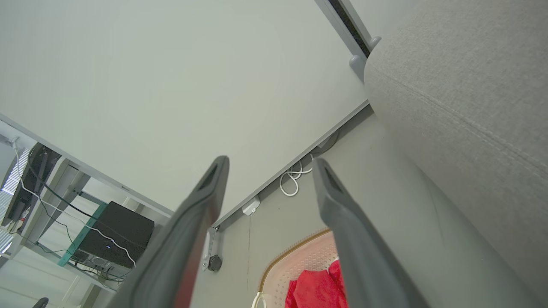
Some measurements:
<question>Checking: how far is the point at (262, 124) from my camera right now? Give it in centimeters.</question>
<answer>76.8 centimeters.</answer>
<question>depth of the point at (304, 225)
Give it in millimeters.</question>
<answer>724 millimeters from the camera.</answer>
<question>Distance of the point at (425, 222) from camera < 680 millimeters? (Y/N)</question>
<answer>Y</answer>
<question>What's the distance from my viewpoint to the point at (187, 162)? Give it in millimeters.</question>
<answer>The camera is 823 millimeters from the point at (187, 162).</answer>
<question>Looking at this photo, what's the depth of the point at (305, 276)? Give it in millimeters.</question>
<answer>493 millimeters.</answer>
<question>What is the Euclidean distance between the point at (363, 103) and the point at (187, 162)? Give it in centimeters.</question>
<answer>Somewhere around 71.0 centimeters.</answer>
